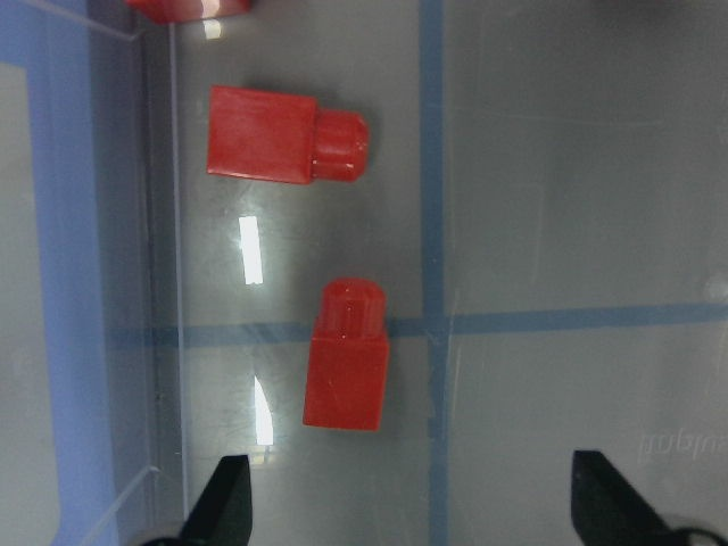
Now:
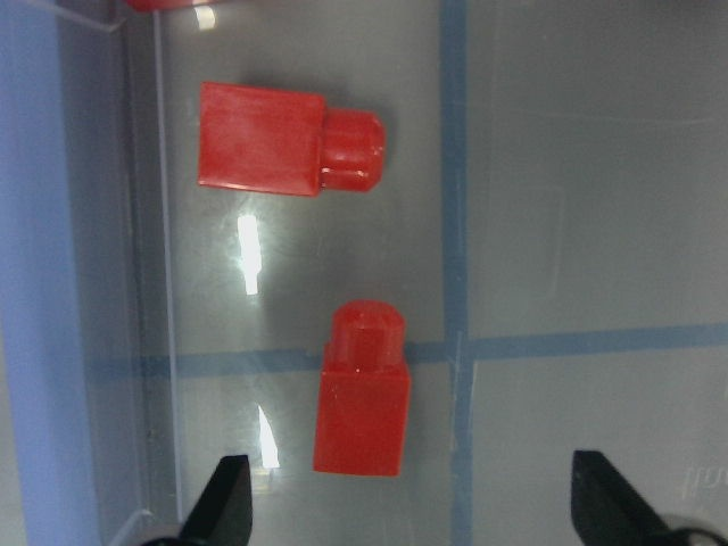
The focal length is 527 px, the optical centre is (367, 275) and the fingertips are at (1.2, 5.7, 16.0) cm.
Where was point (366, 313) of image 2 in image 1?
[352, 287]
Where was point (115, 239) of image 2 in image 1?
[132, 222]
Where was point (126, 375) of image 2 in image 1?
[140, 344]
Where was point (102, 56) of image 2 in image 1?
[124, 62]
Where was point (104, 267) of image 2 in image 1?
[122, 247]
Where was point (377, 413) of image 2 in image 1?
[359, 374]
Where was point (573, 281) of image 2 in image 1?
[541, 265]
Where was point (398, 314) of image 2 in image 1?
[380, 289]
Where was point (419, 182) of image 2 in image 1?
[400, 175]
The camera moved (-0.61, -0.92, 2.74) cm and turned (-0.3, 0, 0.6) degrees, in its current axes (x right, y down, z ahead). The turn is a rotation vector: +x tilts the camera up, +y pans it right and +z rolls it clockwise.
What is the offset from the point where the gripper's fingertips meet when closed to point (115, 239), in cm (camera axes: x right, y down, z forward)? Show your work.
Match in image 1: (132, 222)
Lens distortion: small
Without the rotation = (132, 222) rotated by (0.3, 0, -0.6) degrees = (131, 222)
Disparity in y = 222 − 239 = -17 px
Pixels from centre = 222 − 275 = -53 px
Depth = (focal length × move down − pixels from centre × move ahead) ÷ disparity = (527 × (-0.92) − (-53) × 2.74) ÷ (-17) = (-484.84 − (-145.22)) ÷ (-17) = -339.62 ÷ (-17) = 20.0 cm
Right of the camera = (x − centre x) × depth ÷ focal length = (115 − 367) × 20.0 ÷ 527 = -9.6 cm
Down from the camera = (y − centre y) × depth ÷ focal length = (239 − 275) × 20.0 ÷ 527 = -1.4 cm
From the fingertips = (right, down, depth) − fingertips = (-9.6, -1.4, 20.0) − (1.2, 5.7, 16.0) = (-10.8, -7.1, 4.0) cm
If I closed now, would that point be between the fingertips? no
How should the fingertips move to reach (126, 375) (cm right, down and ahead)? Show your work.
Match in image 1: (140, 344)
Lens distortion: small
Without the rotation = (140, 344) rotated by (0.3, 0, -0.6) degrees = (141, 344)
Disparity in y = 344 − 375 = -31 px
Pixels from centre = 344 − 275 = 69 px
Depth = (focal length × move down − pixels from centre × move ahead) ÷ disparity = (527 × (-0.92) − 69 × 2.74) ÷ (-31) = (-484.84 − 189.06) ÷ (-31) = -673.9 ÷ (-31) = 21.7 cm
Right of the camera = (x − centre x) × depth ÷ focal length = (126 − 367) × 21.7 ÷ 527 = -9.9 cm
Down from the camera = (y − centre y) × depth ÷ focal length = (375 − 275) × 21.7 ÷ 527 = 4.1 cm
From the fingertips = (right, down, depth) − fingertips = (-9.9, 4.1, 21.7) − (1.2, 5.7, 16.0) = (-11.1, -1.6, 5.7) cm
If I closed now, would that point be between the fingertips? no
